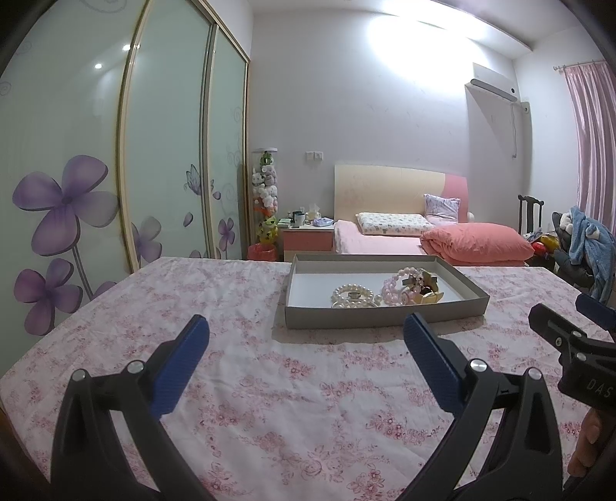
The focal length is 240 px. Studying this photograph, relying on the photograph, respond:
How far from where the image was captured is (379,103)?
1.957 meters

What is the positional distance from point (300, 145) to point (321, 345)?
2.195 m

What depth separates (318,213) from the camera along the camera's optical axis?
7.415 ft

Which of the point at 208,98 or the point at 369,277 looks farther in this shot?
the point at 208,98

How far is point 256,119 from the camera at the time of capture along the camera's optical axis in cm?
208.2

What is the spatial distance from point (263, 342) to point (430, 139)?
8.298 ft

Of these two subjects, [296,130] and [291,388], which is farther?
[296,130]

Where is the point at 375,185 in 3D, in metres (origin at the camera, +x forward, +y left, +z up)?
(2.150, -0.652, 0.631)

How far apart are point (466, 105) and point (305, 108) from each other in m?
1.839

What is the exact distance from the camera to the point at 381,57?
5.836ft

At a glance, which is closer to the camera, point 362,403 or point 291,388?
point 362,403

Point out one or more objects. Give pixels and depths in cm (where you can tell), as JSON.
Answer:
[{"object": "pink floral cloth", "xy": [308, 385], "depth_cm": 21.1}, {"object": "pink bead bracelet", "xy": [396, 289]}, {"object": "nightstand", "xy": [308, 237], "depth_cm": 205.1}, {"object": "grey shallow tray", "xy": [385, 318], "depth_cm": 29.5}, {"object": "white pearl bracelet", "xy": [352, 295]}]

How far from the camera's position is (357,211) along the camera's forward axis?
2222 millimetres

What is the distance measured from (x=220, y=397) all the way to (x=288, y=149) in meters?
2.281

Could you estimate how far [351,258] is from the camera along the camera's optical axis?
19.13 inches

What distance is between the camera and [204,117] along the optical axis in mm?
1297

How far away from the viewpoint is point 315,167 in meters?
2.200

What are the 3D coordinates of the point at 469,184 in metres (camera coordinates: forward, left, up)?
(2.098, -1.794, 0.746)
